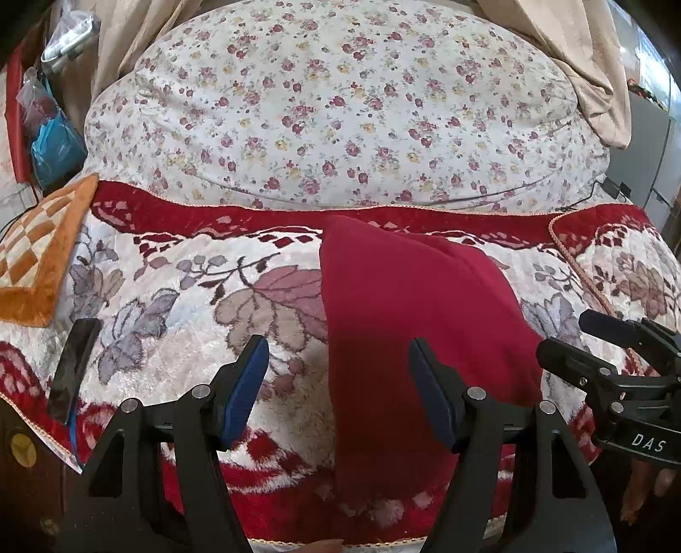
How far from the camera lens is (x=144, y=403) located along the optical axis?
0.18m

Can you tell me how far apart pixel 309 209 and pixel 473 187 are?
348 mm

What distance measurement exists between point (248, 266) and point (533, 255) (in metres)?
0.48

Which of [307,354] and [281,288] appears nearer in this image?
[307,354]

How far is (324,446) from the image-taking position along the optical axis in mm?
178

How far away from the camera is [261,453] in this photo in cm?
16.8

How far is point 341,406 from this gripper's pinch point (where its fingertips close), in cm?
5.0

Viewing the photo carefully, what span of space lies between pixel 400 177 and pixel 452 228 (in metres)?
0.14

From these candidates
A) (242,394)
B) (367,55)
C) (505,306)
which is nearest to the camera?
(242,394)

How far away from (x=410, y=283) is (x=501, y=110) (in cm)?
58.8

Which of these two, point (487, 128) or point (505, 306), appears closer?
point (505, 306)

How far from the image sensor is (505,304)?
0.620 ft

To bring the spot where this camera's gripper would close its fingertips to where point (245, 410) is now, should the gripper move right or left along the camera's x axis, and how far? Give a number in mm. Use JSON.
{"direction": "left", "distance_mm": 32}

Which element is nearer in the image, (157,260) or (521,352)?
(521,352)

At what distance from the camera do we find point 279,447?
0.17 metres

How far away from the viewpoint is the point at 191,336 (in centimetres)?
24.0

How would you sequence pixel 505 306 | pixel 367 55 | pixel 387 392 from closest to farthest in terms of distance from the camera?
pixel 387 392, pixel 505 306, pixel 367 55

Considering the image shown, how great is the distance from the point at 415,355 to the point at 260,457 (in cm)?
15.6

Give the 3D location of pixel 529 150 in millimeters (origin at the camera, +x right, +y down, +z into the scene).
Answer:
(478, -321, 464)

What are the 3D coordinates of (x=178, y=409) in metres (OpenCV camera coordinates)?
(-0.049, 0.040, 0.063)

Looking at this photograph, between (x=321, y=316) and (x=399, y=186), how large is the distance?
339 mm

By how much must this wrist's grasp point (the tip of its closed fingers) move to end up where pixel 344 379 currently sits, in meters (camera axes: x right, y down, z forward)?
(0.005, 0.030, 0.032)

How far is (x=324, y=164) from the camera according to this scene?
1.533ft

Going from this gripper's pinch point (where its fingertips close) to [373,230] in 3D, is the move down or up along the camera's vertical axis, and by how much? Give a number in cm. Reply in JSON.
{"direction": "up", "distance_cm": 8.5}

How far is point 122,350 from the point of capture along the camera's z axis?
21.1 cm

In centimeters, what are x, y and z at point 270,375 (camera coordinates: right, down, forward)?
(-6.0, 8.6, 21.7)

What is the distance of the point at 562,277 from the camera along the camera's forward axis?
335mm
